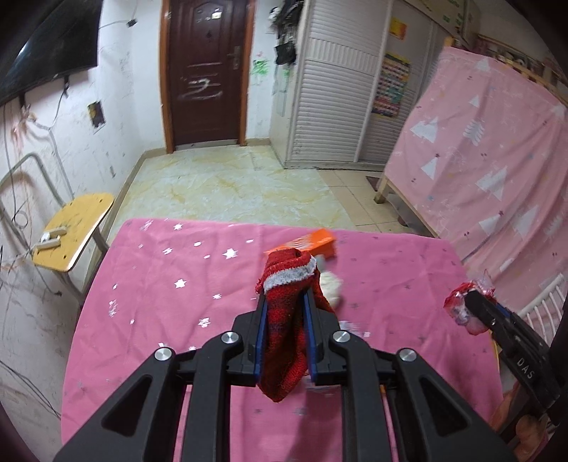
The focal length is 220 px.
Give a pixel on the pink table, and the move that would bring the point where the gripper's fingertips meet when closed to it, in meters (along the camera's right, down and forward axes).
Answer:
(160, 284), offset (-0.147, 0.015, 0.093)

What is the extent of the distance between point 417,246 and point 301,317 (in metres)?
0.305

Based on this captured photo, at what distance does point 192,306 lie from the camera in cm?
21.4

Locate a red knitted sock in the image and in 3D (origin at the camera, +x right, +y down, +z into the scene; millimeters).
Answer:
(286, 320), at (1, 38, 101)

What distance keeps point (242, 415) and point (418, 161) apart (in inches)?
64.29

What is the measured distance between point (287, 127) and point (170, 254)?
1771 mm

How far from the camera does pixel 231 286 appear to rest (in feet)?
0.781

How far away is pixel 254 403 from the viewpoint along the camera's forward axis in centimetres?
15.5

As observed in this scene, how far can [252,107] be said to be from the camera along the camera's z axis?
6.456 ft

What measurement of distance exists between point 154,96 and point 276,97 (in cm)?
125.7

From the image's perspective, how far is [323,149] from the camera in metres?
1.901

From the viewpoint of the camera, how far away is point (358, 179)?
2007mm

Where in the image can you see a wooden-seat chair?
[71, 231]

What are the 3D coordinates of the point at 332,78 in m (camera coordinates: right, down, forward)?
(0.381, -1.334, 1.380)

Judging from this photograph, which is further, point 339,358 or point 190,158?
point 190,158

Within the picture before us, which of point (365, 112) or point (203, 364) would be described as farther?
point (365, 112)

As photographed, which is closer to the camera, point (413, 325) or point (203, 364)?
point (203, 364)

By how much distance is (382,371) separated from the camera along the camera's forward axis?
0.062 m

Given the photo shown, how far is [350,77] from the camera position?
54.79 inches

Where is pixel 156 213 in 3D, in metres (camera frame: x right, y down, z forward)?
(-0.945, -0.212, 1.387)
